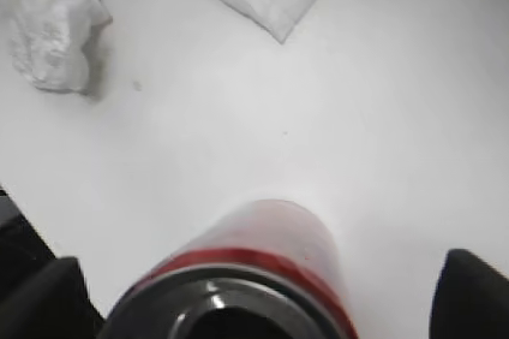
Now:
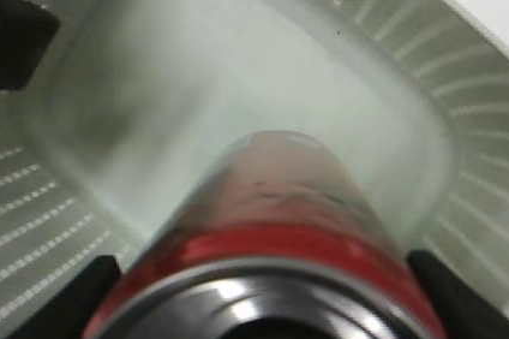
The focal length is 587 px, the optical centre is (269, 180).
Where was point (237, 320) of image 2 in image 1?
moved
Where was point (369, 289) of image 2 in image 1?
moved
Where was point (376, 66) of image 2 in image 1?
out of view
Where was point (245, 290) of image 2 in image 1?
moved
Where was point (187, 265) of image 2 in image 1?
moved
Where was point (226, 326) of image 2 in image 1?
moved
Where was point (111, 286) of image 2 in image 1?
on the gripper
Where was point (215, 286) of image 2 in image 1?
moved
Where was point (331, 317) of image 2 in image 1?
moved
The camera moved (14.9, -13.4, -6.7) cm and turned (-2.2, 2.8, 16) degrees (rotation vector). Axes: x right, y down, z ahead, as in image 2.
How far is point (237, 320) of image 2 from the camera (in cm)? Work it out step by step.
Match in image 1: it moved, so can't triangulate
Depth ≈ 7.9 cm
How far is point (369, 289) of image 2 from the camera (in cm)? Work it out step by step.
Match in image 1: it moved, so can't triangulate
Depth ≈ 8.0 cm
